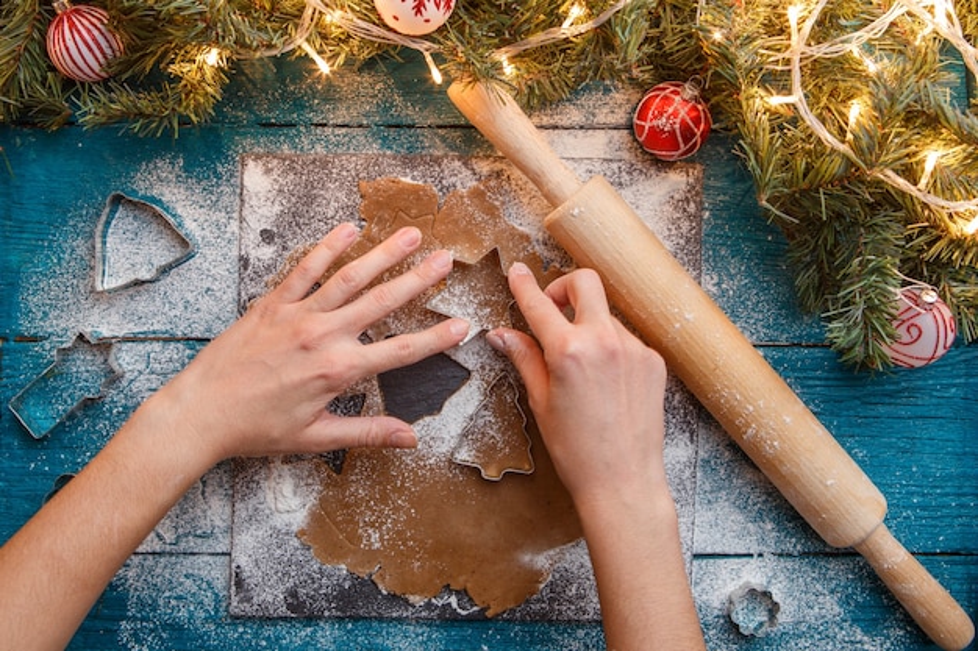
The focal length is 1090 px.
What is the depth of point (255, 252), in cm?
78.7
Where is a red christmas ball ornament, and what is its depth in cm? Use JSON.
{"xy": [672, 120], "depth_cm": 75.1}
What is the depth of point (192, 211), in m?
0.793
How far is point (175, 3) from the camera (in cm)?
68.7
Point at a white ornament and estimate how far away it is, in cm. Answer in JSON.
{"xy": [922, 328], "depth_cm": 73.3}
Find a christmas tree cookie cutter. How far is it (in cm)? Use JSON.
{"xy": [66, 384], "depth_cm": 79.1}
